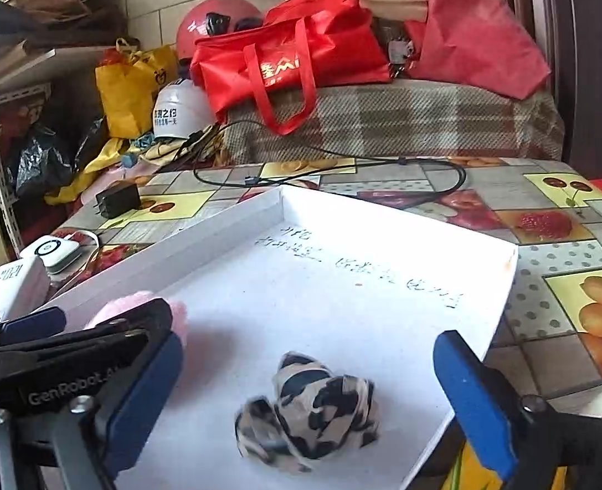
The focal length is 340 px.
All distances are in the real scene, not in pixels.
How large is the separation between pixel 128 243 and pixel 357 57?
0.531 meters

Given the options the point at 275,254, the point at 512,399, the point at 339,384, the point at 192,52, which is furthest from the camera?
the point at 192,52

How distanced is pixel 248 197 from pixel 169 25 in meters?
0.830

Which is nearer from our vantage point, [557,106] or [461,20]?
[461,20]

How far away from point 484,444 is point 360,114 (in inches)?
25.55

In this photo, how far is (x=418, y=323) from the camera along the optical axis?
0.219m

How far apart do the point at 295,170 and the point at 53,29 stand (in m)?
0.787

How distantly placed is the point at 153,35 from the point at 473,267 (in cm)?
114.3

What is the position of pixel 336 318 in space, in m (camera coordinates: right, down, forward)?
(0.025, 0.051, 0.234)

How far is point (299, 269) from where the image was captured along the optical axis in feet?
0.952

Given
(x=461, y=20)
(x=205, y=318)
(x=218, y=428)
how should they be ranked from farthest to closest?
(x=461, y=20)
(x=205, y=318)
(x=218, y=428)

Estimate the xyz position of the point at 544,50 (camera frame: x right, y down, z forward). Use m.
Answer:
(0.562, -0.449, 0.542)

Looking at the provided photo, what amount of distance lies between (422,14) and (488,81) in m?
0.245

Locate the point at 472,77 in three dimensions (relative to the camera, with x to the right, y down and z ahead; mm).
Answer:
(328, -321, 538)

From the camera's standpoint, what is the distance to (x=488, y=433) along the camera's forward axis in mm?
67

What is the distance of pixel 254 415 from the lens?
135mm

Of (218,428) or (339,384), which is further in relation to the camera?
(218,428)

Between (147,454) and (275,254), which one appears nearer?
(147,454)

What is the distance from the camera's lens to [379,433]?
0.494ft

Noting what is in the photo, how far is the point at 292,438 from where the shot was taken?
122 mm

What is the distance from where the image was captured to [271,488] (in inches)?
5.12

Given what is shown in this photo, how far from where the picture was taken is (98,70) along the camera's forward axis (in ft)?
2.211

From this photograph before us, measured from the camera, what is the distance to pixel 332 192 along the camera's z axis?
1.507 feet
